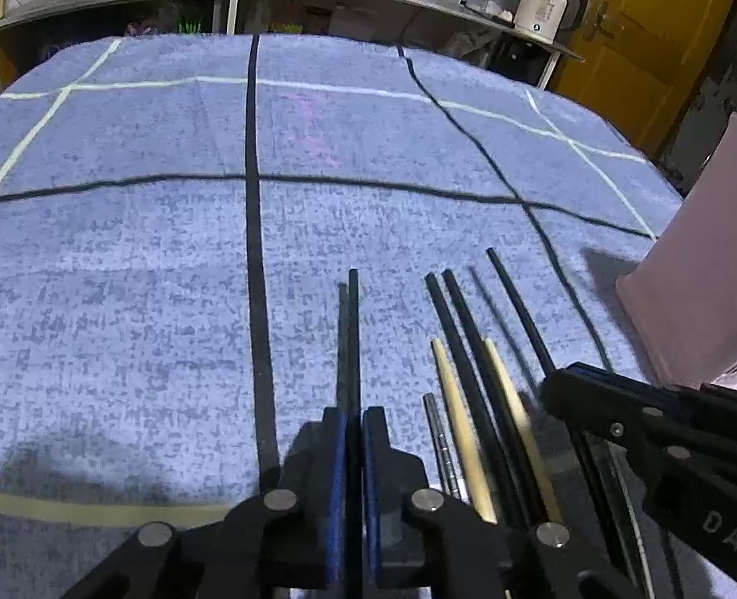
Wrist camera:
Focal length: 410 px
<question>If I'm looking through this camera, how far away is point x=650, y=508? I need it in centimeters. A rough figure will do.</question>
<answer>7</answer>
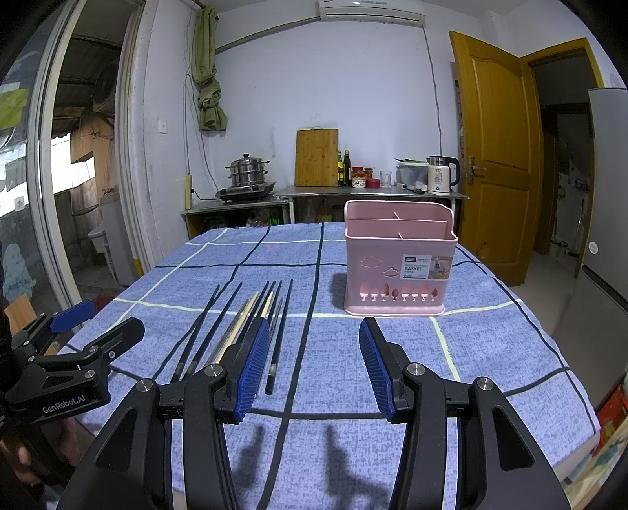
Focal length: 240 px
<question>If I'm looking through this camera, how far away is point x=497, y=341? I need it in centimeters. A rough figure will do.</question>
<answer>23</answer>
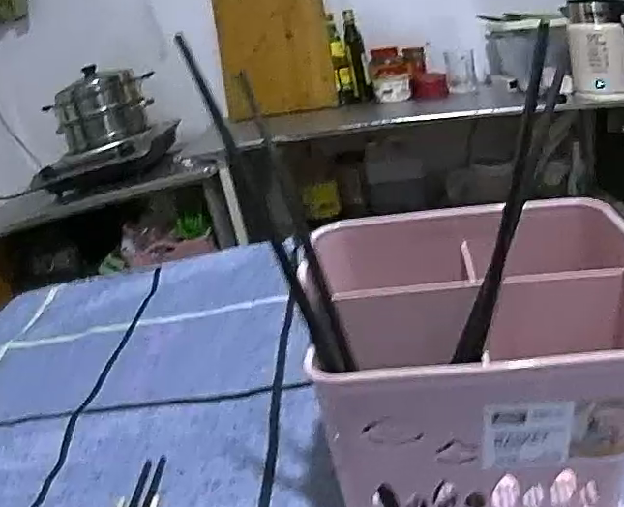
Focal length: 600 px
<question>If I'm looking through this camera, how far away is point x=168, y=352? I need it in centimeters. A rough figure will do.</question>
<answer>50</answer>
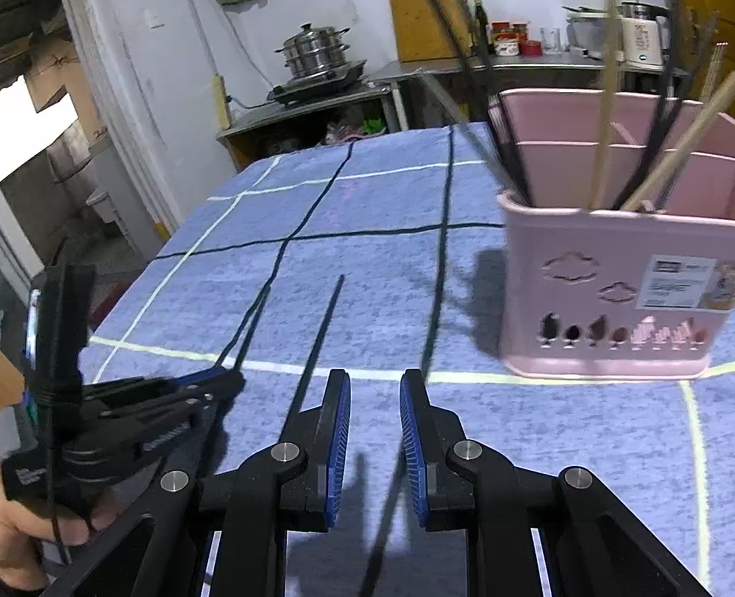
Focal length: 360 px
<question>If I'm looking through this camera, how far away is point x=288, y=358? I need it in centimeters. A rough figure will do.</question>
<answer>26</answer>
